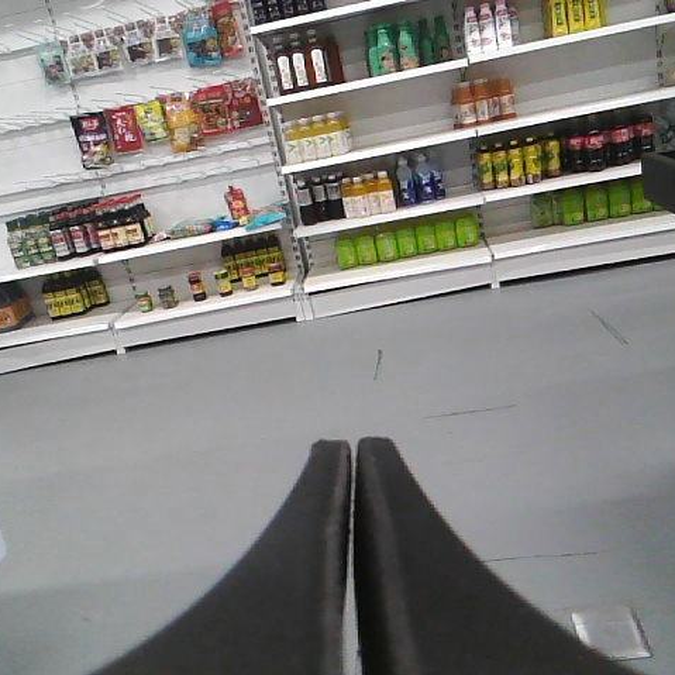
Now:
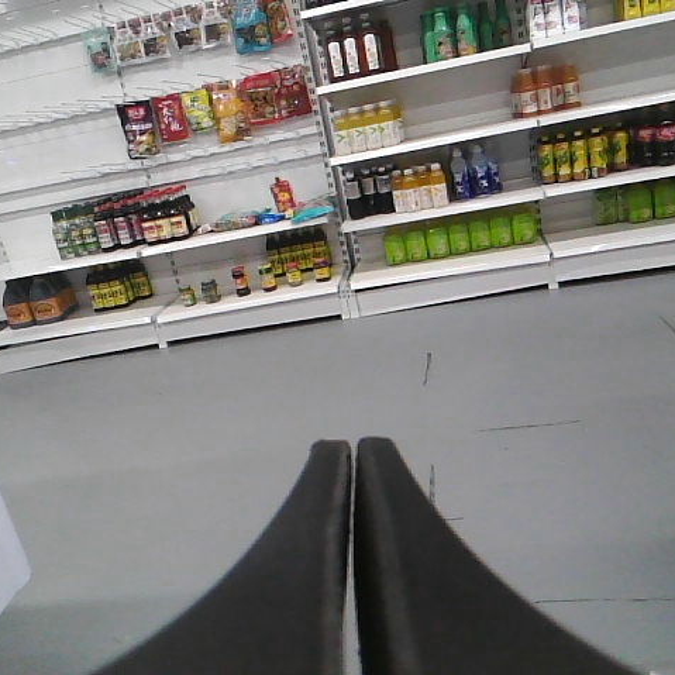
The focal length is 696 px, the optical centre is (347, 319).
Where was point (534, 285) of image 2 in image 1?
[478, 285]
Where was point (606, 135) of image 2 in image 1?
[540, 144]
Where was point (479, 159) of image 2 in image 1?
[423, 167]
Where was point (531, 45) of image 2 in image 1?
[469, 60]
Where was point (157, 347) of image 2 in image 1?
[114, 353]
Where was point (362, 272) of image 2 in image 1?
[315, 276]
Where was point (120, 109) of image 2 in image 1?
[74, 120]
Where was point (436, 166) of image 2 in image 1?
[383, 174]
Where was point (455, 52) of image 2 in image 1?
[398, 67]
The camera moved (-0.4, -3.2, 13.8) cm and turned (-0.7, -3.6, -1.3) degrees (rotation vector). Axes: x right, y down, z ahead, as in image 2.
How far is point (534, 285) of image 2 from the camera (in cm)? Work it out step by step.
Same point in image 1: (478, 285)
Lens distortion: small
With the camera's turn undone = (478, 285) rotated by (0.7, 3.6, 1.3) degrees = (525, 279)
Shift in x = 525 - 534 = -9 px, too small to triangulate
Depth ≈ 296.3 cm
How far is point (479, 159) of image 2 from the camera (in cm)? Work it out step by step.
Same point in image 1: (423, 167)
Lens distortion: small
With the camera's turn undone = (423, 167) rotated by (0.7, 3.6, 1.3) degrees = (471, 159)
Shift in x = 471 - 479 = -8 px, too small to triangulate
Depth ≈ 296.9 cm
